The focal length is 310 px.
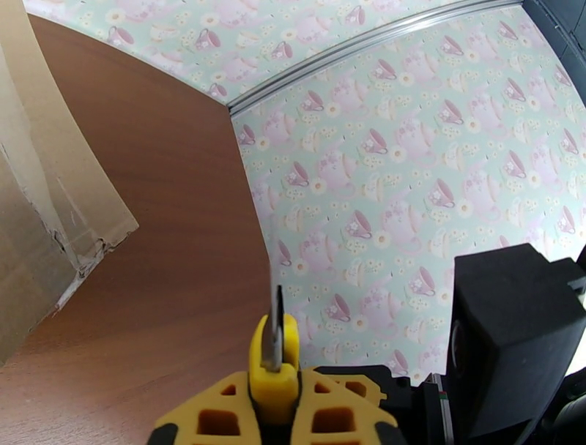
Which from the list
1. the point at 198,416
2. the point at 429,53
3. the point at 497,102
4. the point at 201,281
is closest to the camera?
the point at 198,416

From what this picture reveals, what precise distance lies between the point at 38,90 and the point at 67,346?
0.24 metres

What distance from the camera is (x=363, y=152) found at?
66.7 centimetres

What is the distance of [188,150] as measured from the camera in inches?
21.27

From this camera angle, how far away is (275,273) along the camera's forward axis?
0.74m

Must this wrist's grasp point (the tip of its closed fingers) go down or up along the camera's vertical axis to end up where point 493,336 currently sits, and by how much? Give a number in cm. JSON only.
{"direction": "up", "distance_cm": 2.5}

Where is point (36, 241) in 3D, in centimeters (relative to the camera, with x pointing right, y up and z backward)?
(-11.4, -0.5, -11.1)

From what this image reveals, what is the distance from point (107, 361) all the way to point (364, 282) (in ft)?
1.75

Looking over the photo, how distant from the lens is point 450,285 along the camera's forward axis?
568mm

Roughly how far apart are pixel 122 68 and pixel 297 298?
614mm

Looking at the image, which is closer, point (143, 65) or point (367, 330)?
point (143, 65)

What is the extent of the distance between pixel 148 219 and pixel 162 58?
38.1cm

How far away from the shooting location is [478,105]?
1.779 feet

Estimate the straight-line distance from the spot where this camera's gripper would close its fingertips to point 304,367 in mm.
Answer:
664

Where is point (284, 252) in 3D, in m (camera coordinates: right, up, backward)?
(0.017, -0.051, -0.736)

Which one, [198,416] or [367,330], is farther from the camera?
[367,330]

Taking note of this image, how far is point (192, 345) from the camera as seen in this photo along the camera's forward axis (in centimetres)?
39.2

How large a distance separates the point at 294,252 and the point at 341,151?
259 mm

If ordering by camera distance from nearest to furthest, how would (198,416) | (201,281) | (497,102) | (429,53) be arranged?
(198,416)
(201,281)
(497,102)
(429,53)

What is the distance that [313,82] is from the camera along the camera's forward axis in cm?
71.8

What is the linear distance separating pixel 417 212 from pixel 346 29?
0.46 metres

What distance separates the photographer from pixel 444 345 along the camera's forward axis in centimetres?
56.0

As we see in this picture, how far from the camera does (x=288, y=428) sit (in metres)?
0.08

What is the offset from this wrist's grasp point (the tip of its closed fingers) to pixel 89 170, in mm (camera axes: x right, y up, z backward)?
(-117, 85, -70)

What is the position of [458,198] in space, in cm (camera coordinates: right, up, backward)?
(38.6, 6.8, -57.0)

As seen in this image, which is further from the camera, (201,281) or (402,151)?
(402,151)

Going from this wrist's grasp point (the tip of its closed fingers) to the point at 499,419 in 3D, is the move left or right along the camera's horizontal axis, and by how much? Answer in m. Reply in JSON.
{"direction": "right", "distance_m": 0.059}
